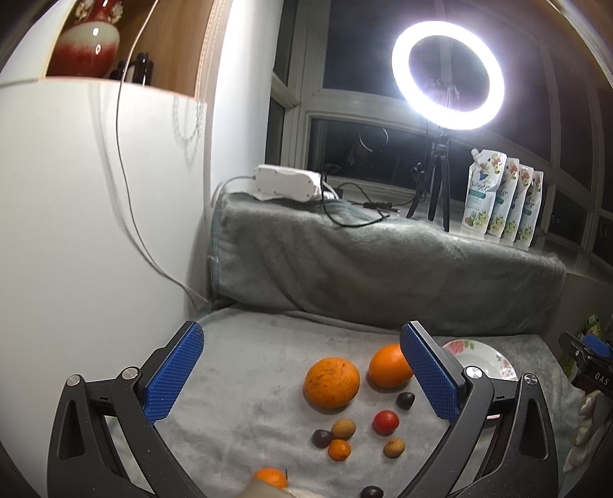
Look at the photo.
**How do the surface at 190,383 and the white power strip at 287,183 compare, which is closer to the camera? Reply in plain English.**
Out of the surface at 190,383 and the white power strip at 287,183, closest to the camera is the surface at 190,383.

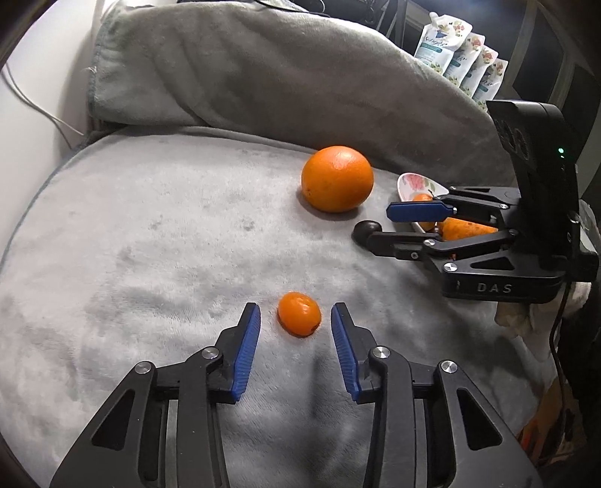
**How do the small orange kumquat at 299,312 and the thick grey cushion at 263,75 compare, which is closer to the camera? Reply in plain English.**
Out of the small orange kumquat at 299,312 and the thick grey cushion at 263,75, closest to the camera is the small orange kumquat.

